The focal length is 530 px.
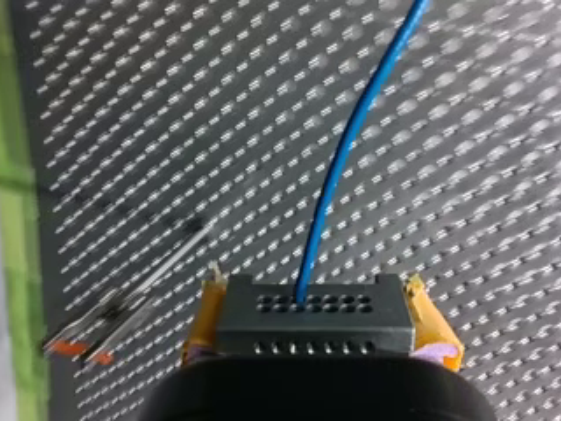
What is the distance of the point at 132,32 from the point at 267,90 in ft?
0.336

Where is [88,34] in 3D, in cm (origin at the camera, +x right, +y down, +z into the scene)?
(-13.5, -12.4, 38.4)

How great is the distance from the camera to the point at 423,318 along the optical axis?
11.9cm

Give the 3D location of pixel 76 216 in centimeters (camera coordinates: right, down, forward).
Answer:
(-17.0, 0.5, 45.1)

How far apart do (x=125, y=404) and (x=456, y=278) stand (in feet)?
1.144

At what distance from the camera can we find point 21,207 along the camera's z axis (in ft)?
1.527

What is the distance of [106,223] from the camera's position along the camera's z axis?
1.456 ft

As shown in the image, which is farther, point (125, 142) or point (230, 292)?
point (125, 142)

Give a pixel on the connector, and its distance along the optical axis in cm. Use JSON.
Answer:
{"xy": [283, 330], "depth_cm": 10.8}

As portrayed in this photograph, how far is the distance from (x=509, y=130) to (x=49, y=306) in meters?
0.422

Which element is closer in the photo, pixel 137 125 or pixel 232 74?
pixel 232 74

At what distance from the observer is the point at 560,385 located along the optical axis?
373mm

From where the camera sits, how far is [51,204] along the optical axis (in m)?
0.454

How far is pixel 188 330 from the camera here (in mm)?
460

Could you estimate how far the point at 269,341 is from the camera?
0.108 m

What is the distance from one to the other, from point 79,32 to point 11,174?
5.70 inches

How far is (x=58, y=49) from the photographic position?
0.396 meters

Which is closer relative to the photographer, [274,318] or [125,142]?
[274,318]
